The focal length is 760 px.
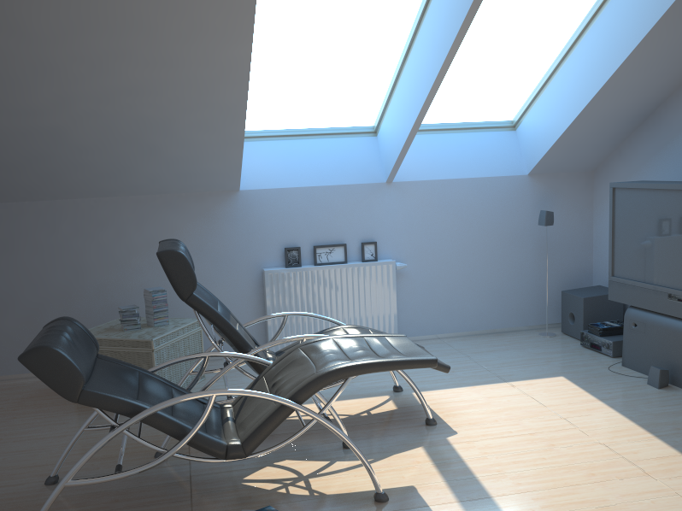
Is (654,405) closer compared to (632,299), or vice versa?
(654,405)

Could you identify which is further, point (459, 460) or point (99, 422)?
point (99, 422)

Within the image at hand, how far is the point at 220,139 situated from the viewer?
581cm

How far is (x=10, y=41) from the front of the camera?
14.6ft

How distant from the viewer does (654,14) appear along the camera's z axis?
17.1ft

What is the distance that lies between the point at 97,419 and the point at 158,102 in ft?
7.38

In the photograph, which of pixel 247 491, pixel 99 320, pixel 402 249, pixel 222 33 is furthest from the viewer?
pixel 402 249

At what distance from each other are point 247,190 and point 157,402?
309cm

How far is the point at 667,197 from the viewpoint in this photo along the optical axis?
18.0 feet

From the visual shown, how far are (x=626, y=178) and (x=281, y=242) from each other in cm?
314

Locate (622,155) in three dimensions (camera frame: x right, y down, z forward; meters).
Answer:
(2.53, -0.90, 6.87)

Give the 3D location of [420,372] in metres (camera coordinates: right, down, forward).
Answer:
(0.64, 0.95, 6.08)

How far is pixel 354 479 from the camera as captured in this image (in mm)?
4087

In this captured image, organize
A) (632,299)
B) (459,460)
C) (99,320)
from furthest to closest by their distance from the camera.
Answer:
(99,320), (632,299), (459,460)

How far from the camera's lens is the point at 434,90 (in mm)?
5585

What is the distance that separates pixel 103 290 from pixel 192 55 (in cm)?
257

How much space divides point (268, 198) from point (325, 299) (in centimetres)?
103

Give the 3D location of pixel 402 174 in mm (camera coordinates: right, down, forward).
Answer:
(568, -739, 6993)

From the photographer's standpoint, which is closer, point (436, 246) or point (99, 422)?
point (99, 422)

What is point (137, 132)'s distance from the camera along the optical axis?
18.2 ft

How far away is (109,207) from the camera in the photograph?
6.45 meters

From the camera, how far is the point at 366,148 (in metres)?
7.05

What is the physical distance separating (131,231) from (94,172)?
689 millimetres
